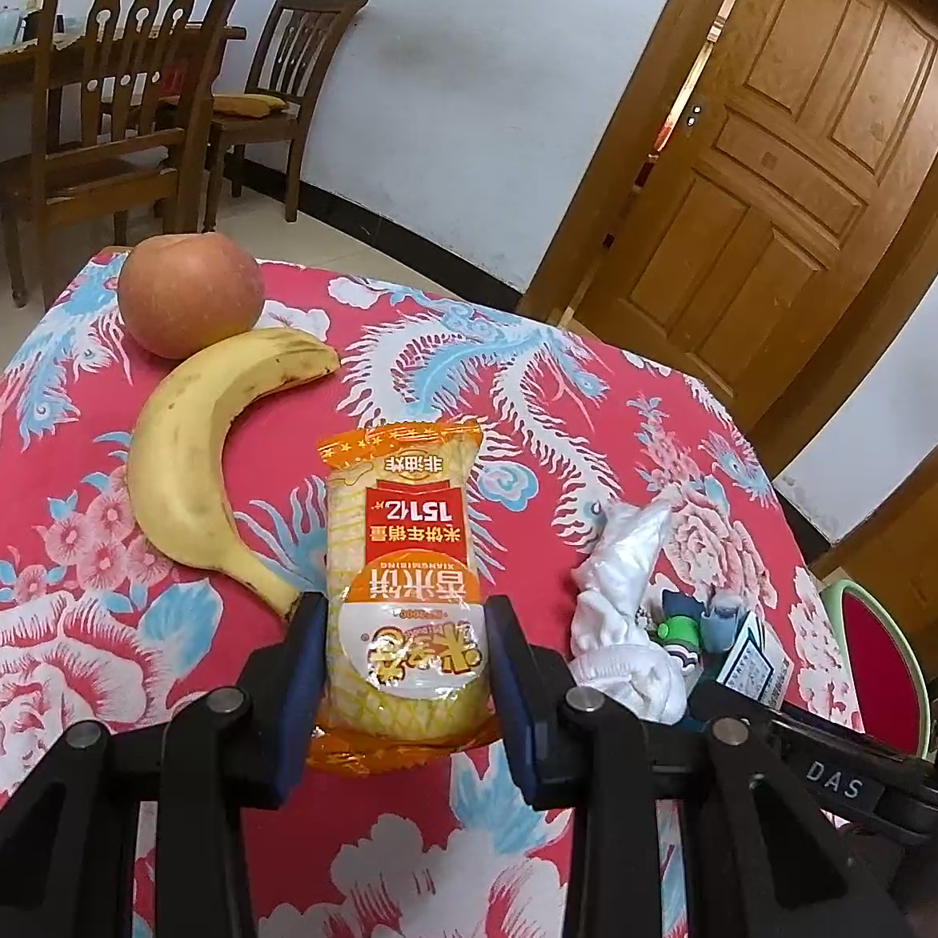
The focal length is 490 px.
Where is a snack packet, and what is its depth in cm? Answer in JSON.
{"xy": [405, 697], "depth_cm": 9.9}
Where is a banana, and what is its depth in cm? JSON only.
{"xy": [182, 512], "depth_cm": 15.9}
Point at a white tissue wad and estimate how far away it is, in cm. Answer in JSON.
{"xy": [618, 567], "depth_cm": 20.4}
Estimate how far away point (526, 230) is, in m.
1.334
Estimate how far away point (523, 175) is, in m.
1.231
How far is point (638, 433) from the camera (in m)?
0.332
